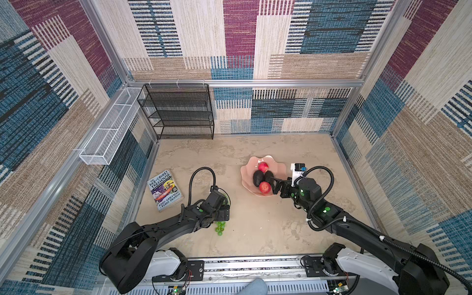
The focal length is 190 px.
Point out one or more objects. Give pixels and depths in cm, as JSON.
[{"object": "black wire shelf rack", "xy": [175, 111], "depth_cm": 112.9}, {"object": "white wire mesh basket", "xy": [101, 148], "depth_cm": 71.8}]
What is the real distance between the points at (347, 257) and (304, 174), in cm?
29.9
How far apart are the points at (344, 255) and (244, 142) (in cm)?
77.0
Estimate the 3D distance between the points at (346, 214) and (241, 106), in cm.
78.4
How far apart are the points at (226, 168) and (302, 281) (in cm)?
62.7
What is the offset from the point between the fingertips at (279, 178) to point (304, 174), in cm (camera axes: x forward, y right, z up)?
-12.6, 6.8, 3.2
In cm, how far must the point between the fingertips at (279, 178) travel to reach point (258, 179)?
15.5
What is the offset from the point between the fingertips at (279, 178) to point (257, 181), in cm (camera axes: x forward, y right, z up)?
14.1, -8.3, -3.3
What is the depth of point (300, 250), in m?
0.80
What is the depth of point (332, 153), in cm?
113.4
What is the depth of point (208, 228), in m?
0.76
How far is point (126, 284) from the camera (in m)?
0.41
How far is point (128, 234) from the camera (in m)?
0.44
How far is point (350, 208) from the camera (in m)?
0.91
